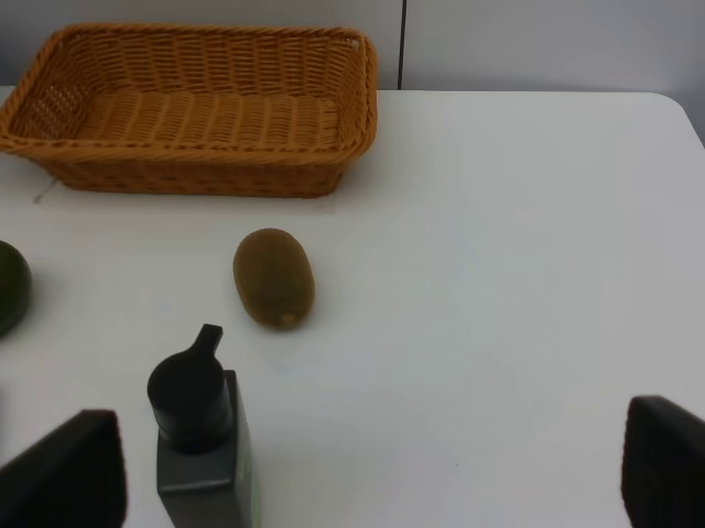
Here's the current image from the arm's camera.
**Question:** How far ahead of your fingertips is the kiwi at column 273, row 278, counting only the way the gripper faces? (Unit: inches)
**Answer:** I'd say 12.2 inches.

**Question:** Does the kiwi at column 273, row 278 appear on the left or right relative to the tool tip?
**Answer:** Left for the kiwi at column 273, row 278.

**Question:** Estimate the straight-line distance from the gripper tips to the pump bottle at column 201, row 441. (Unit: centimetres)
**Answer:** Estimated at 17.4 centimetres.

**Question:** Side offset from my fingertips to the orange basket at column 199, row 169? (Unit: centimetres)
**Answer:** That's 12.1 centimetres to the left.

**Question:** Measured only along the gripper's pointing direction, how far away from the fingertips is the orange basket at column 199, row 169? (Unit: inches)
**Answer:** 16.3 inches more.

